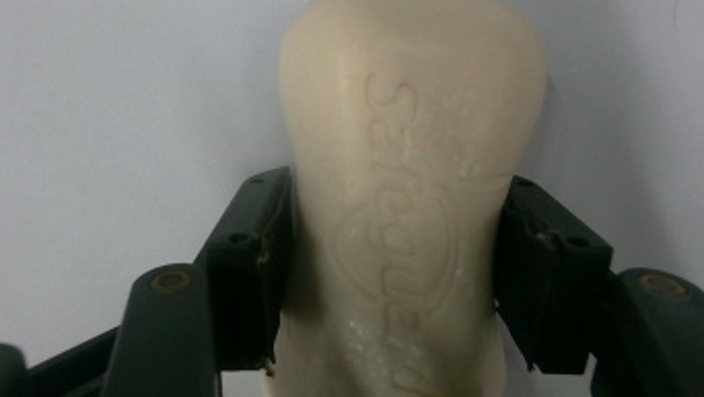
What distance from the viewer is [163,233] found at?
0.112m

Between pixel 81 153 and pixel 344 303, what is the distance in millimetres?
79

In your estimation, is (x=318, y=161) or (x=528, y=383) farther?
(x=528, y=383)

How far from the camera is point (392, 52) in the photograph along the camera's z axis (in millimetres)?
70

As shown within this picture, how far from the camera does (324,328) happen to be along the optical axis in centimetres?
7.8

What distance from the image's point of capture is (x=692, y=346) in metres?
0.055

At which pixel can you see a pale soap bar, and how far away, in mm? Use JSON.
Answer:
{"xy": [408, 217], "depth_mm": 73}

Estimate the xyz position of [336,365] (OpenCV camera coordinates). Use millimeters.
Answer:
(-3, 29, 78)

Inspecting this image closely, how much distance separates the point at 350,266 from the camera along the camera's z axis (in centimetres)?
7.5

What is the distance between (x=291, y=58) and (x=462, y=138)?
0.034 meters

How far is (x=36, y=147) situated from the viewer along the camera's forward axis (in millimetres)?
107

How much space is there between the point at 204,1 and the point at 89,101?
37 mm

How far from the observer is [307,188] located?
8.0 centimetres

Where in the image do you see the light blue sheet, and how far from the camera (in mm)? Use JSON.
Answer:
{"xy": [60, 93], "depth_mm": 105}

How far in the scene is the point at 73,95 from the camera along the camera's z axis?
105 millimetres

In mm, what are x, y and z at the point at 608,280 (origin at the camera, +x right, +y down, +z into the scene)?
(40, 13, 70)

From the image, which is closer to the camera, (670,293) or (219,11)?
(670,293)

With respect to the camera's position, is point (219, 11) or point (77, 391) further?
point (219, 11)
